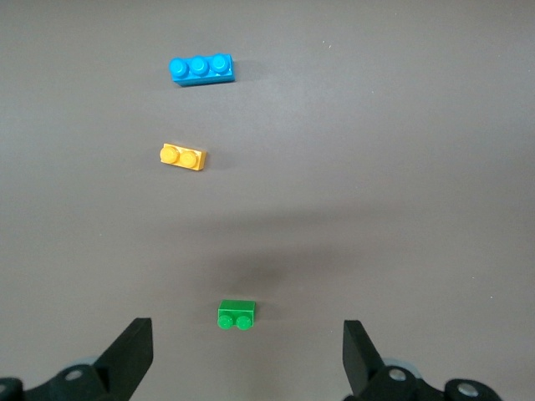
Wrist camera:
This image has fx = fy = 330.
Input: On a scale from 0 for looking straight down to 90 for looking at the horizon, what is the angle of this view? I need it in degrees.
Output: About 9°
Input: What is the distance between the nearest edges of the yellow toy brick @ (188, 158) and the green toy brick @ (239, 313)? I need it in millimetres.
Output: About 242mm
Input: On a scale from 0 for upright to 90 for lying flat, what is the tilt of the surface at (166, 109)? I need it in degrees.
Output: About 90°
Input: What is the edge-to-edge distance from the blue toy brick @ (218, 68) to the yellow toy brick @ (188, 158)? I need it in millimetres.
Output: About 94mm
